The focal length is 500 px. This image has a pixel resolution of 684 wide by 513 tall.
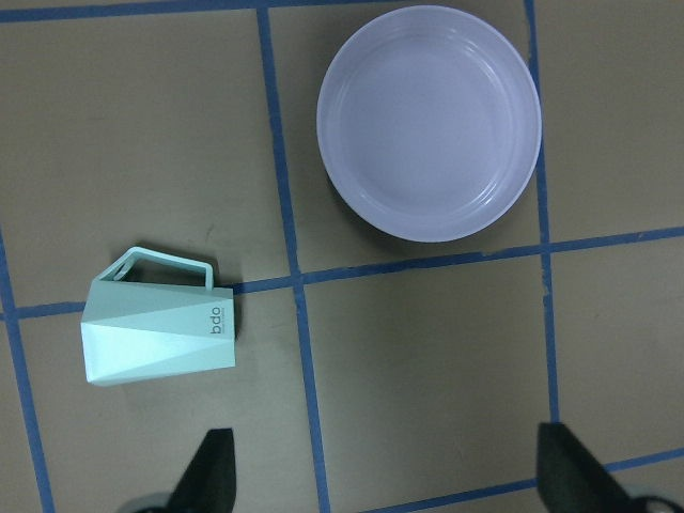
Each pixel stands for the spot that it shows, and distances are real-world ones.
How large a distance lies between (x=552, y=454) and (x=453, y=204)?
0.338 metres

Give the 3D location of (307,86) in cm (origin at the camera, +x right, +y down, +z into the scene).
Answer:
(-3.3, -15.1, 43.3)

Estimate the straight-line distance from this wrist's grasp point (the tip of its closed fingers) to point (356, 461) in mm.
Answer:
347

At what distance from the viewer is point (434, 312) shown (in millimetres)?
473

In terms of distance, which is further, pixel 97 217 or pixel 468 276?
pixel 468 276

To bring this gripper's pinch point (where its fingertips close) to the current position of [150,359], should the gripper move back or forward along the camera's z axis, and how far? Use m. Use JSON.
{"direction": "forward", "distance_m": 0.211}

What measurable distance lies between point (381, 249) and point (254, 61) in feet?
0.649

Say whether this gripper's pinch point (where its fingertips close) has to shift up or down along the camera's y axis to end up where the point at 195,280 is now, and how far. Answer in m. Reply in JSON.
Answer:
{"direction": "up", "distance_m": 0.038}

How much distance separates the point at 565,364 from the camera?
19.66 inches

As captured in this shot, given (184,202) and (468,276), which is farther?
(468,276)

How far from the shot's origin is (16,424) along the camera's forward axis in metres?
0.429

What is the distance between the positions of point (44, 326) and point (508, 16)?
19.42 inches

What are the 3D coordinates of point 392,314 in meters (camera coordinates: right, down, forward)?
(0.045, 0.053, 0.468)

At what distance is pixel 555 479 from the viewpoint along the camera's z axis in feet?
0.437

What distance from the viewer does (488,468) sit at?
1.641 feet

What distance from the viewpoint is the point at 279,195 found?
0.440 metres

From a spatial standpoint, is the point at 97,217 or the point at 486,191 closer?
the point at 97,217

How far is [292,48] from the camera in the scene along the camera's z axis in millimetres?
427

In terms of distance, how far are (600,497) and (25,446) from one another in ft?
1.571

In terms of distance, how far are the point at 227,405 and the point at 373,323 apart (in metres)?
0.154

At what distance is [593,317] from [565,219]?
0.345 feet

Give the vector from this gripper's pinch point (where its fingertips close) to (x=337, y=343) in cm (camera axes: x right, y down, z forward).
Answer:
(-2.0, 2.2, 30.3)

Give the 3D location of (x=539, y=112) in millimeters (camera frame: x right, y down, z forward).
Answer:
(171, -128, 436)

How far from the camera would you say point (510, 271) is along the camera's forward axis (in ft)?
1.573

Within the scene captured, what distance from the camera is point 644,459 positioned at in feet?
1.723
